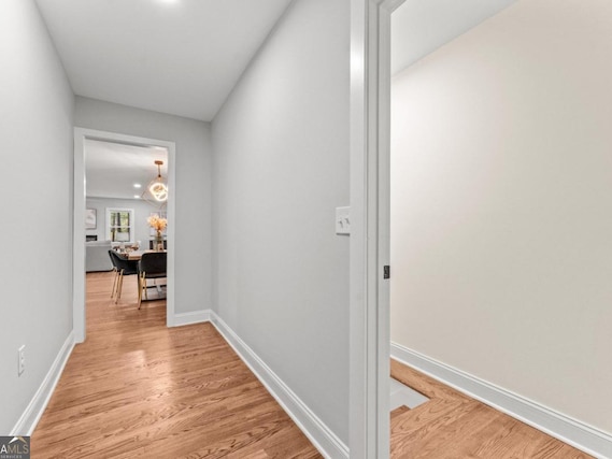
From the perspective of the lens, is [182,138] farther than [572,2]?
Yes

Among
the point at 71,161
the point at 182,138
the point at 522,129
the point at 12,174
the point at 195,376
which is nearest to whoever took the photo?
the point at 12,174

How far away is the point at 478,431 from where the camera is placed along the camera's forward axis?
1.55 meters

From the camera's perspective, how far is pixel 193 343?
107 inches

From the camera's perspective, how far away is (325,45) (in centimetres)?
142

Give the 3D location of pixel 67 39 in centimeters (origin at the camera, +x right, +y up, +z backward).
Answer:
(-168, 134, -202)

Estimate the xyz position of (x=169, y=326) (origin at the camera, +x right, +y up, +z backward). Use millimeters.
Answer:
(-1500, -1062, -3154)

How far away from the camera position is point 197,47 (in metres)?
2.09

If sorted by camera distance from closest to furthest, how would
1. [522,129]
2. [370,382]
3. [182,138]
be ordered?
[370,382], [522,129], [182,138]

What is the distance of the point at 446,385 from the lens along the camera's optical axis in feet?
6.58

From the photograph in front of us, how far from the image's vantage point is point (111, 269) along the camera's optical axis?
25.2 feet

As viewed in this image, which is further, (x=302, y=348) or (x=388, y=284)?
(x=302, y=348)

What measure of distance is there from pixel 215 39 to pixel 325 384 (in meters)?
2.28

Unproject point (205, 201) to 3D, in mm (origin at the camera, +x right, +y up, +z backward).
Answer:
(-1181, 330, -3392)

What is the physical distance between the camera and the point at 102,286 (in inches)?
218

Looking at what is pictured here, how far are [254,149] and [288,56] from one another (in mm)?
718

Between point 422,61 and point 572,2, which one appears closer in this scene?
point 572,2

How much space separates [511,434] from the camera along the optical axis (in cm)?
152

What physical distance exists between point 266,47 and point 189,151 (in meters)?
1.71

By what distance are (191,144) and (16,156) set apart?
2.03 metres

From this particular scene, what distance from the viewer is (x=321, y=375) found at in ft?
4.72

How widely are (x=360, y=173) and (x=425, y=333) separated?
164cm

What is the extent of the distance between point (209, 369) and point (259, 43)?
2.44 meters
